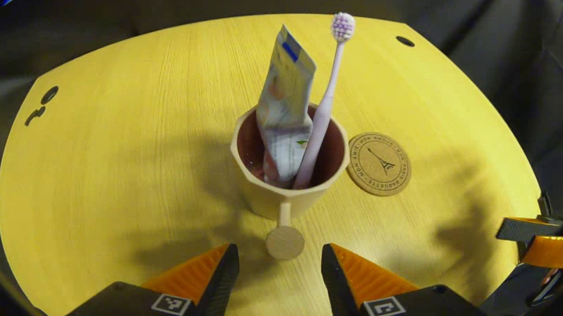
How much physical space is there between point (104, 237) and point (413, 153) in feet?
1.380

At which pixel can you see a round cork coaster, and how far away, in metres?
(380, 163), 0.267 metres

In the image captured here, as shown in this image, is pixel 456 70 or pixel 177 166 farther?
pixel 456 70

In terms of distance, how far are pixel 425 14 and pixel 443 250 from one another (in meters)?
0.691

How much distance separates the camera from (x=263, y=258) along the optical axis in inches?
7.93

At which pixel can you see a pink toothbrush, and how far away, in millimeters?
[327, 104], 146 millimeters

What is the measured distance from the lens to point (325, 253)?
0.447 feet

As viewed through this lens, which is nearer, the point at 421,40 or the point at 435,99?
the point at 435,99

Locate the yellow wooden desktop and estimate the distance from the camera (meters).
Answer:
[118, 174], 0.218 meters

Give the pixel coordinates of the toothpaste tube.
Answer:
(283,104)

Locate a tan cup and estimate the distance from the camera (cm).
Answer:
[286, 196], 13.7 cm

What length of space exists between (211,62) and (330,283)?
0.362 metres

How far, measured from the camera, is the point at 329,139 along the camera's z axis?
0.171m

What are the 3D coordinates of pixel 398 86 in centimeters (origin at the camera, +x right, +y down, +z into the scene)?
(21.4, -14.6, 34.8)

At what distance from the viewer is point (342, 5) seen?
405mm

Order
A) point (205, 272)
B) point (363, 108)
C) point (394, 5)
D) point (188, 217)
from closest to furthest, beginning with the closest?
point (205, 272)
point (188, 217)
point (363, 108)
point (394, 5)

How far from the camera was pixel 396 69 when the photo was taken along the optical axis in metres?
0.374

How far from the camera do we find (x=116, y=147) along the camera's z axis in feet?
0.765

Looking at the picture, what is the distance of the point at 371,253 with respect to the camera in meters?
0.212

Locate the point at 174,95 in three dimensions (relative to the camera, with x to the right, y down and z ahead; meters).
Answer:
(-0.153, -0.101, 0.281)

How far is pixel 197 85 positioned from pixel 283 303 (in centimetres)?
33.1

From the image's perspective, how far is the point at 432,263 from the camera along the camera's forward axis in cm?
20.9
